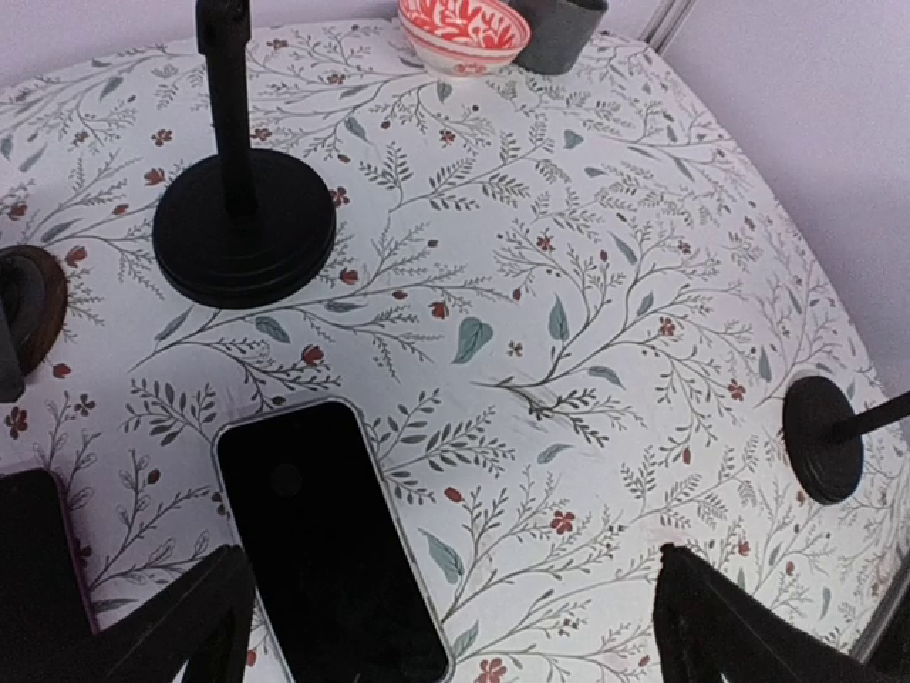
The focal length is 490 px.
The lateral correction needed for the black gooseneck phone stand at pixel column 245, row 221 is to the left.
Compared with the fingertips, the dark phone at pixel column 343, row 598 sits off to the side by 48 millimetres to the left.
The forward offset of the dark phone at pixel column 343, row 598 from the gripper's fingertips along the tool axis is 59 millimetres.
In the eye-in-hand camera, the up/down gap between the gripper's aim and the black gooseneck phone stand at pixel column 245, row 221 is 36 millimetres up.
The up/down move of the end effector in its own frame that lines it up with the dark phone at pixel column 343, row 598 is 101 millimetres down.
